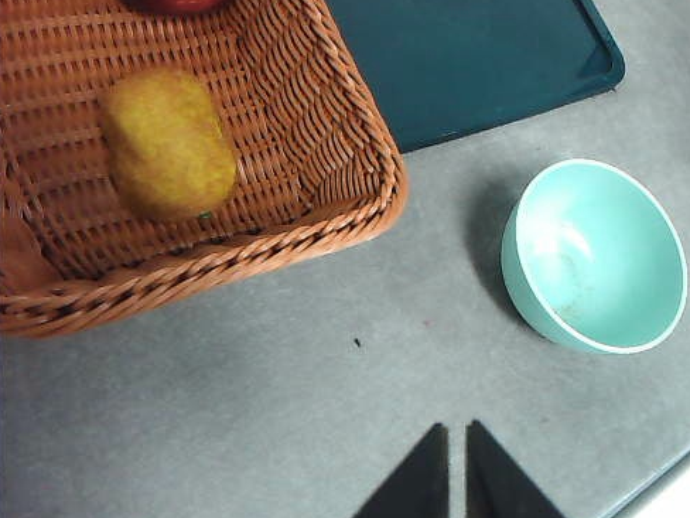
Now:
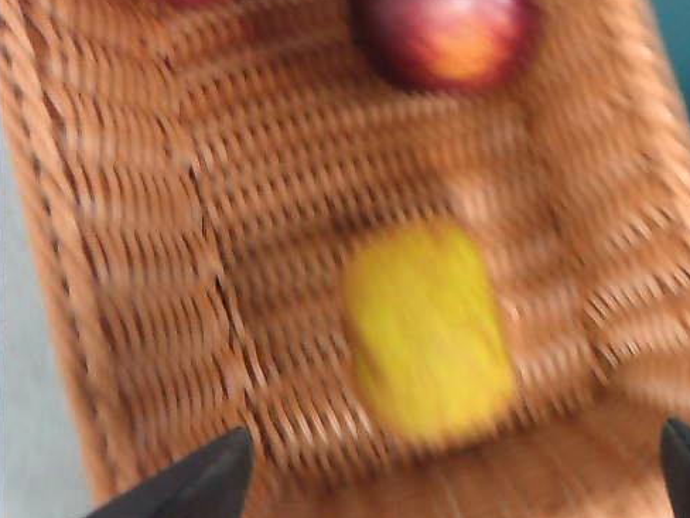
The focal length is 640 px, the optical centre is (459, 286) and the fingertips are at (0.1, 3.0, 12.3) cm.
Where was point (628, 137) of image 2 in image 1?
[298, 32]
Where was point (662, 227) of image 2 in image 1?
[326, 82]
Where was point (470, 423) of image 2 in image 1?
[209, 200]
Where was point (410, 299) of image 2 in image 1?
[155, 103]
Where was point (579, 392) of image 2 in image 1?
[291, 213]
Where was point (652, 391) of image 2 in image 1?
[336, 192]
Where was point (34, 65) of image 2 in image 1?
out of view
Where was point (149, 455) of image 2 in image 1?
out of view
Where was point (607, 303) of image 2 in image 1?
[302, 149]
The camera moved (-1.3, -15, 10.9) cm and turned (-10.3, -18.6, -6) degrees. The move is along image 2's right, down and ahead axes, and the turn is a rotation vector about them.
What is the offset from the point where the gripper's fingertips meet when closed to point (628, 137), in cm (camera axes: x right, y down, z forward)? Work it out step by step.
Match in image 1: (298, 32)
Lens distortion: small
Corrected for the turn = (298, 32) rotated by (10.3, 18.6, 6) degrees = (540, -112)
Disparity in y = -112 - 137 = -249 px
Pixels from centre = -112 - 286 = -398 px
Depth = (focal length * move down - pixels from centre * move ahead) / disparity = (640 * (-15) - (-398) * 10.9) / (-249) = (-9600 - (-4338.2)) / (-249) = -5261.8 / (-249) = 21.1 cm
Right of the camera = (x - centre x) * depth / focal length = (628 - 459) * 21.1 / 640 = 5.6 cm
Down from the camera = (y - centre y) * depth / focal length = (137 - 286) * 21.1 / 640 = -4.9 cm
Offset = (right, down, depth) - fingertips = (5.6, -4.9, 21.1) - (0.1, 3.0, 12.3) = (5.5, -7.9, 8.8) cm
Between the fingers? no
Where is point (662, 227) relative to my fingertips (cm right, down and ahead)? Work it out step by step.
Match in image 1: (326, 82)
Lens distortion: small
Corrected for the turn = (326, 82) rotated by (10.3, 18.6, 6) degrees = (564, -55)
Disparity in y = -55 - 227 = -282 px
Pixels from centre = -55 - 286 = -341 px
Depth = (focal length * move down - pixels from centre * move ahead) / disparity = (640 * (-15) - (-341) * 10.9) / (-282) = (-9600 - (-3716.9)) / (-282) = -5883.1 / (-282) = 20.9 cm
Right of the camera = (x - centre x) * depth / focal length = (662 - 459) * 20.9 / 640 = 6.6 cm
Down from the camera = (y - centre y) * depth / focal length = (227 - 286) * 20.9 / 640 = -1.9 cm
Offset = (right, down, depth) - fingertips = (6.6, -1.9, 20.9) - (0.1, 3.0, 12.3) = (6.5, -4.9, 8.6) cm
Between the fingers? no
